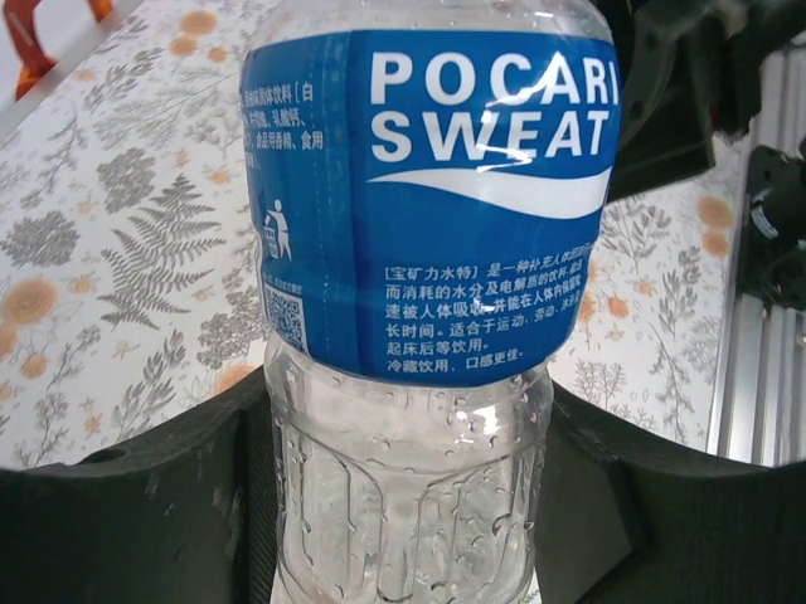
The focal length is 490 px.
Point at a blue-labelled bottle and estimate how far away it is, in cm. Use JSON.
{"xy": [430, 141], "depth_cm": 5.9}
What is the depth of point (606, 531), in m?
0.068
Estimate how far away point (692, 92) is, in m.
0.213
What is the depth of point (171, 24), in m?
0.552
